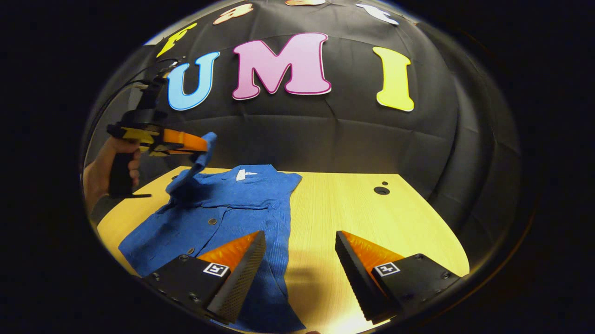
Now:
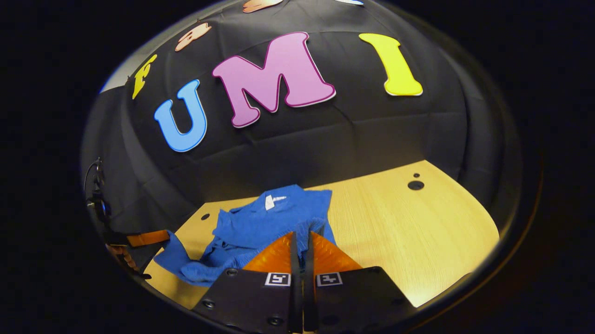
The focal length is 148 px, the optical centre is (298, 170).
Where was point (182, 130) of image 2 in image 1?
[187, 91]
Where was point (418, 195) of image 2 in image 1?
[382, 199]
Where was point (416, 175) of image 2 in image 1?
[385, 183]
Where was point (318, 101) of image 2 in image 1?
[313, 93]
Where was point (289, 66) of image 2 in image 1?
[299, 59]
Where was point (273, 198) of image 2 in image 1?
[245, 172]
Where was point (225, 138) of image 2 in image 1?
[221, 106]
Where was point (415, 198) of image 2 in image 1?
[378, 201]
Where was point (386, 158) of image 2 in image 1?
[360, 160]
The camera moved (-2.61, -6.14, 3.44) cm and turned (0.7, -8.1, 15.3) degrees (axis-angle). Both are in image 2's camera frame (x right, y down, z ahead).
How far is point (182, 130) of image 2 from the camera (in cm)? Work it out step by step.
Same point in image 1: (187, 91)
Lens distortion: too large to triangulate
Estimated depth ~ 46.9 cm
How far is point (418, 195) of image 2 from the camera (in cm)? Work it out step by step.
Same point in image 1: (382, 199)
Lens distortion: too large to triangulate
Estimated depth ~ 30.9 cm
